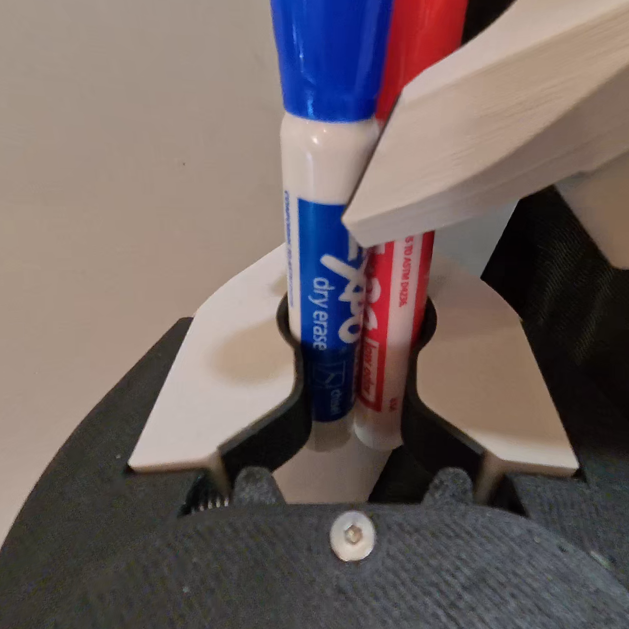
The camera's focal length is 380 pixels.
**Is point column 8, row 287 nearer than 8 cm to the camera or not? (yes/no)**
no

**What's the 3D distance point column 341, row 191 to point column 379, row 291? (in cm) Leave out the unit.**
3

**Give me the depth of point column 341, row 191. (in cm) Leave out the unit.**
6

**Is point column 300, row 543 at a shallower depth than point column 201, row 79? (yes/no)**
yes

